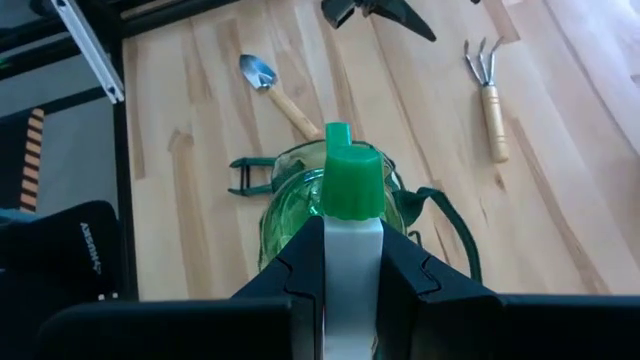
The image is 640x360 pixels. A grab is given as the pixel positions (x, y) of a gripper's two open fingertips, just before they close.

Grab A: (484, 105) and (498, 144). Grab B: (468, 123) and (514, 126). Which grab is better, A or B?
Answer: B

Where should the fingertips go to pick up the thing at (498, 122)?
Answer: [[474, 122], [506, 120]]

